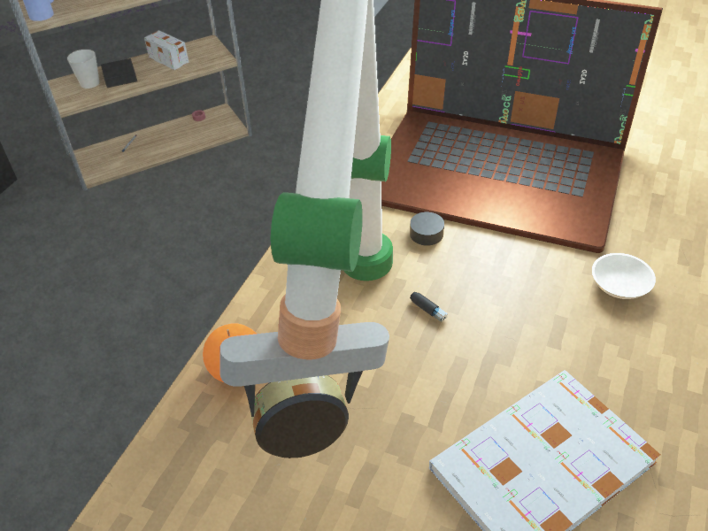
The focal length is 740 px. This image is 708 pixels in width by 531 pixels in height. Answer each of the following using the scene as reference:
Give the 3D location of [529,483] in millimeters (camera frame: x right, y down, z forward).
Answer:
(177, 220, 750)

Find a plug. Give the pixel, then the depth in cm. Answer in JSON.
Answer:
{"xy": [428, 306], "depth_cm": 92.6}

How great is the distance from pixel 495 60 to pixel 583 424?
590mm

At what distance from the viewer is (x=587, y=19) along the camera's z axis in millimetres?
1053

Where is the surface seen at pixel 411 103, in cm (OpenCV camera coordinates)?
(9.4, -26.6, 122.6)

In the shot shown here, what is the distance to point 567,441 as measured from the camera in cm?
78.2

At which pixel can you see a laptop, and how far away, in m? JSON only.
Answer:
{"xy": [520, 114], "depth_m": 1.168}

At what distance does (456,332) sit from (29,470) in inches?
54.74

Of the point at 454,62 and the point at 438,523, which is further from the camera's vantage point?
the point at 454,62

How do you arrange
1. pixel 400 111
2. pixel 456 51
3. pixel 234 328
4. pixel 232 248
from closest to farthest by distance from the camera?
pixel 234 328 → pixel 456 51 → pixel 400 111 → pixel 232 248

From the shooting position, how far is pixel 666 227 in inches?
40.67

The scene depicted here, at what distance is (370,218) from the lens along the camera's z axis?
3.007 ft

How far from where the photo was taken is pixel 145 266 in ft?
7.700

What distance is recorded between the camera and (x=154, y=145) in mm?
2785

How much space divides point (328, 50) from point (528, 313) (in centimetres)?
47.0

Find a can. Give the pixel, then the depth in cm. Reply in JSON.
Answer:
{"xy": [299, 416], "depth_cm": 64.6}

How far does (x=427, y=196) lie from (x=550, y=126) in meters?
0.245

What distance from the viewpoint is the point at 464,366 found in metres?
0.876

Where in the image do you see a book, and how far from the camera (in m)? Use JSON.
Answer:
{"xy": [543, 461], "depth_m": 0.767}

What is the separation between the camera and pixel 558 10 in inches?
41.74

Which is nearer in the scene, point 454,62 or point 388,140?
point 388,140
